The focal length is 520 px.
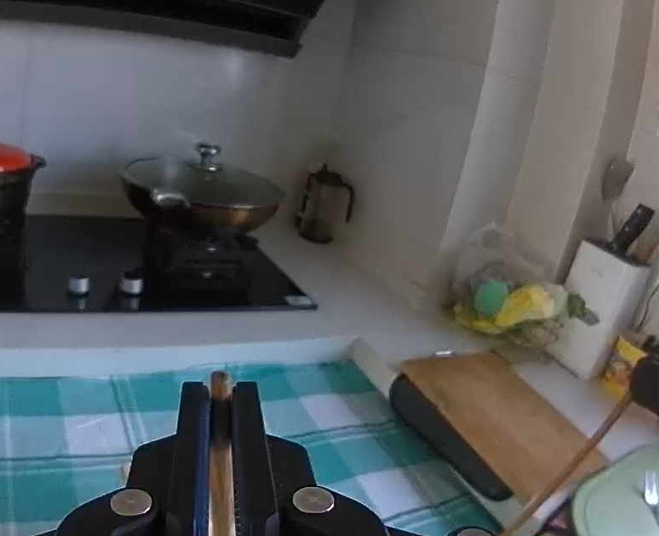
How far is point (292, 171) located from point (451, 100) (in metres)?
0.499

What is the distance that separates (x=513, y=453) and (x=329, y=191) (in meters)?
0.810

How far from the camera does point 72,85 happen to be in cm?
98.8

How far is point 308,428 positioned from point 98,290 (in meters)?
0.402

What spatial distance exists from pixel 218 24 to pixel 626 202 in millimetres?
972

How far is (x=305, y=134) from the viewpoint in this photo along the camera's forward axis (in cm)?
133.5

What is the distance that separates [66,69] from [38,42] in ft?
0.289

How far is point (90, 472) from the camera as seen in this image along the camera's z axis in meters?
0.514

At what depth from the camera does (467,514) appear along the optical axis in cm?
62.7

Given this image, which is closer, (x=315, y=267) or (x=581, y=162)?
(x=581, y=162)

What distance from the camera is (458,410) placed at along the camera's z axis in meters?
0.721

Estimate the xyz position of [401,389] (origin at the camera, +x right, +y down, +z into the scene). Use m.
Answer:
(0.114, 0.183, 0.784)

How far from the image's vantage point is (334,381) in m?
0.843

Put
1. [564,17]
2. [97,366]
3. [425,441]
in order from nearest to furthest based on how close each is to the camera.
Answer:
[97,366] < [425,441] < [564,17]

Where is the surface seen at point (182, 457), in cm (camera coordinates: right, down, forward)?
(-2.6, 3.5, 8.8)

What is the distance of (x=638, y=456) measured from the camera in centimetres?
70.9

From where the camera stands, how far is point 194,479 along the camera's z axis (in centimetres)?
8.2

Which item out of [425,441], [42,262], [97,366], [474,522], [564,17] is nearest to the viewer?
[474,522]

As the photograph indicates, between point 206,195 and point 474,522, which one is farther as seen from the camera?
point 206,195

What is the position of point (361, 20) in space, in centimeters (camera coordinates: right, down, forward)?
(10.6, -62.7, 124.0)

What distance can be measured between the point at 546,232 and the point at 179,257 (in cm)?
74.3

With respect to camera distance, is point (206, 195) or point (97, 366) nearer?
point (97, 366)

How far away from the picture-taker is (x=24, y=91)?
0.935 metres
